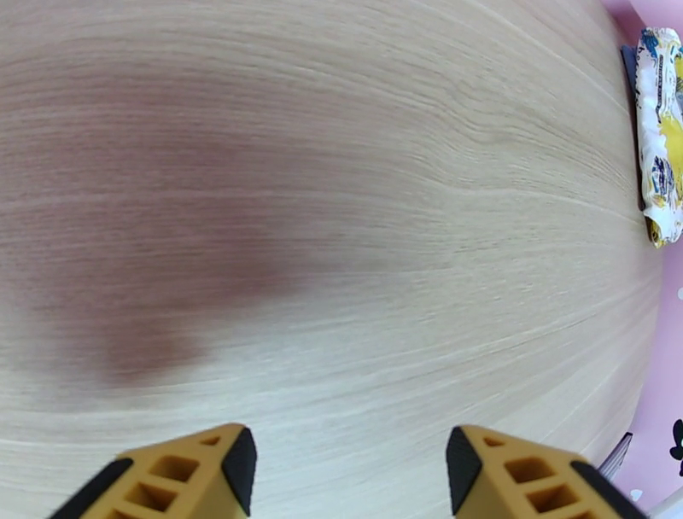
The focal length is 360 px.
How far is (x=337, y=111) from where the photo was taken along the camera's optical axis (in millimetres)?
127

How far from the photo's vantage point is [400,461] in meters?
0.16

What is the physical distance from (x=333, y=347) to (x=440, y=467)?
0.11m

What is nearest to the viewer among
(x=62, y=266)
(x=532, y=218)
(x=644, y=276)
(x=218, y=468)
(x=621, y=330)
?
(x=218, y=468)

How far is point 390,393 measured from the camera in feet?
0.50

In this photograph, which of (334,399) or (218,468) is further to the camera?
(334,399)

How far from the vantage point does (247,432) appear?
0.09 metres

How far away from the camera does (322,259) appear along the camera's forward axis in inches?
5.14

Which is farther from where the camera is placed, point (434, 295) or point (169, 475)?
point (434, 295)

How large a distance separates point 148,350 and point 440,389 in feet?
0.44

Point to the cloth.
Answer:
(662, 137)

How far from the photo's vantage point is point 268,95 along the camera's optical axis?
11.4 cm

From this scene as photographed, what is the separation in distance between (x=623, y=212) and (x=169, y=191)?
381 millimetres

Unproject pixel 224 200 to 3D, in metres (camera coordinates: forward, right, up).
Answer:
(0.112, -0.040, 0.022)

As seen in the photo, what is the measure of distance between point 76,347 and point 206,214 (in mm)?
66

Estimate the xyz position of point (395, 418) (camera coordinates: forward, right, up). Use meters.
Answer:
(0.155, 0.023, -0.070)

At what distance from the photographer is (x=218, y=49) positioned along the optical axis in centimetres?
10.3

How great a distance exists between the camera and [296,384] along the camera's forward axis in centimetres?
13.1
